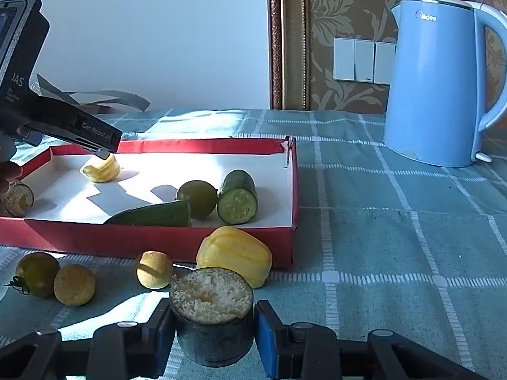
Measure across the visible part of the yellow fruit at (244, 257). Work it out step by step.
True span ≈ 4.8 cm
Edge pixels: (202, 242), (271, 268)
Span in the image = √((271 − 202)² + (268 − 242)²) = 74 px
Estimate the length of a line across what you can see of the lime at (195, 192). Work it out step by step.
True span ≈ 3.4 cm
Edge pixels: (187, 181), (211, 212)
Span in the image = √((211 − 187)² + (212 − 181)²) = 39 px
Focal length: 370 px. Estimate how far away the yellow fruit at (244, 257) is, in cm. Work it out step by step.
Distance from the camera = focal length × true span / span in the image = 370 × 4.8 / 74 = 24.0 cm
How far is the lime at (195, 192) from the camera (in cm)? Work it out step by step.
Distance from the camera = focal length × true span / span in the image = 370 × 3.4 / 39 = 32.3 cm
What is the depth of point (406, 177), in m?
0.40
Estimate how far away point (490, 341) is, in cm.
18.1
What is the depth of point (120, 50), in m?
0.81
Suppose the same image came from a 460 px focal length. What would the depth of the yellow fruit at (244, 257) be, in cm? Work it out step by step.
Distance from the camera = focal length × true span / span in the image = 460 × 4.8 / 74 = 29.8 cm
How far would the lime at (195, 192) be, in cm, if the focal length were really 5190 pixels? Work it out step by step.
Distance from the camera = focal length × true span / span in the image = 5190 × 3.4 / 39 = 452.5 cm
